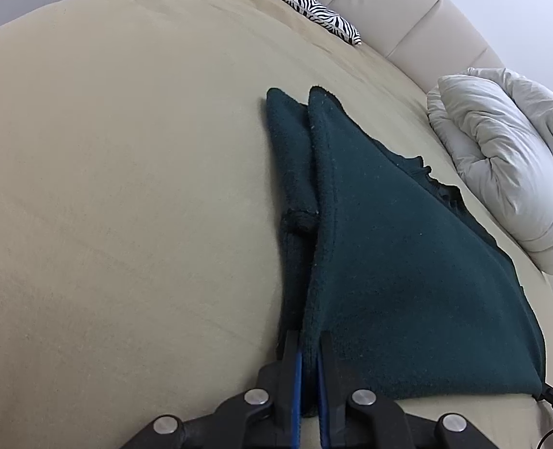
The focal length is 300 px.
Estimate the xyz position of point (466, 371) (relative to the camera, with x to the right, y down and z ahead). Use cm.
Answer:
(13.8, 10.4, 16.4)

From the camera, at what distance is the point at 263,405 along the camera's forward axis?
0.070 meters

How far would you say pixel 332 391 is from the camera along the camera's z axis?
0.254ft

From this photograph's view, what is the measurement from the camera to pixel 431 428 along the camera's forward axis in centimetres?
5.8

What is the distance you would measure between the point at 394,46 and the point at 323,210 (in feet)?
5.623

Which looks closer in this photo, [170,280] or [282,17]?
[170,280]

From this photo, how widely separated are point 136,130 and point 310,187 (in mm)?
104

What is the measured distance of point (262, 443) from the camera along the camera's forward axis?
61mm

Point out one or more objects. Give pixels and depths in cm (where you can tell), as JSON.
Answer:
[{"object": "dark teal knit sweater", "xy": [402, 267], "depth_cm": 18.1}, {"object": "white pillow", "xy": [508, 160], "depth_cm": 51.1}, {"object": "beige bed sheet", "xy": [88, 218], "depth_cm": 10.3}, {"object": "zebra-print cushion", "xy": [305, 6]}]

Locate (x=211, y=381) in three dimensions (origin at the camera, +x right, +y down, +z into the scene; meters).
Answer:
(-0.024, 0.054, 0.091)

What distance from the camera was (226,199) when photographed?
14.9 centimetres

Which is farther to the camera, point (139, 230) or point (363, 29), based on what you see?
point (363, 29)

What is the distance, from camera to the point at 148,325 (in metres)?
0.092

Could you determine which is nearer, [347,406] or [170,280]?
[347,406]

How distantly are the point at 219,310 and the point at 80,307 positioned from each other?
5.4 centimetres

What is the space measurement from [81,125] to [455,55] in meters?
1.932

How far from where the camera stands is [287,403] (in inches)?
2.86

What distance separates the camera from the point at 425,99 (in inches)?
50.19
